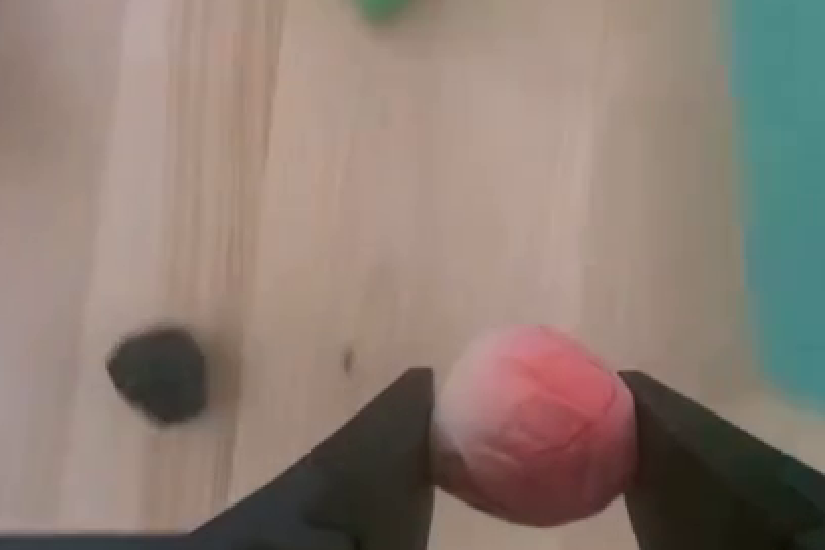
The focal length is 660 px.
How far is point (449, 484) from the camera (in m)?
0.087
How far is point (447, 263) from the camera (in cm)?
18.4
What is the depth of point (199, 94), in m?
0.190
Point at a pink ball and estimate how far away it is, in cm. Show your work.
Pixel: (534, 421)
Edges: (435, 425), (633, 425)
Span in pixels = 633 − 435 = 198 px
True span ≈ 2.7 cm
Distance = focal length × true span ÷ span in pixels = 660 × 2.7 ÷ 198 = 9.0 cm
